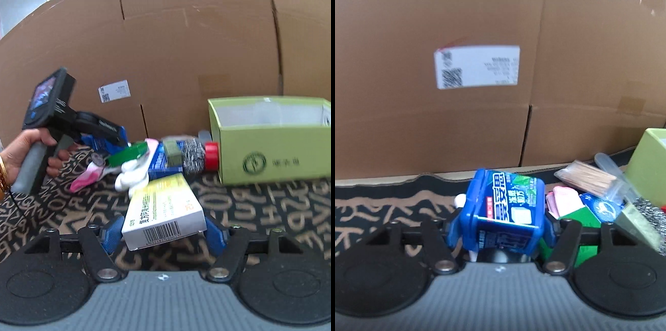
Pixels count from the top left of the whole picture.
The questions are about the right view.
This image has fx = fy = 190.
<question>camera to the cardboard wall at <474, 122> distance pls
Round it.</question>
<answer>20 cm</answer>
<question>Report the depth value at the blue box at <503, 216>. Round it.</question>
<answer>12 cm</answer>
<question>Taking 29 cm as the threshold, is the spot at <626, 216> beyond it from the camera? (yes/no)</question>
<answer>No</answer>
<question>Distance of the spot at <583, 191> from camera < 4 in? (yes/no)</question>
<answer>No</answer>
